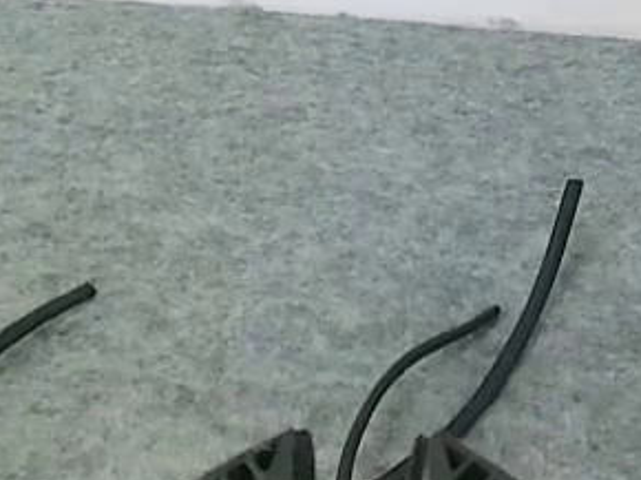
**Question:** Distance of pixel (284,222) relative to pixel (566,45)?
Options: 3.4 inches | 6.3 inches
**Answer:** 6.3 inches

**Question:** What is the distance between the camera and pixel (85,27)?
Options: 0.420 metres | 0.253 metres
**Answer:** 0.420 metres

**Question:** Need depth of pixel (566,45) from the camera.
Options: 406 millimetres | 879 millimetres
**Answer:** 406 millimetres

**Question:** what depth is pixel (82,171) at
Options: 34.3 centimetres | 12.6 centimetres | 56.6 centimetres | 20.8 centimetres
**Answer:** 34.3 centimetres

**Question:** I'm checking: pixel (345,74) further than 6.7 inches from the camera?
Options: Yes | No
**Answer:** Yes

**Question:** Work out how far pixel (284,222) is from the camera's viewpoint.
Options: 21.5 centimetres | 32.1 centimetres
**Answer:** 32.1 centimetres

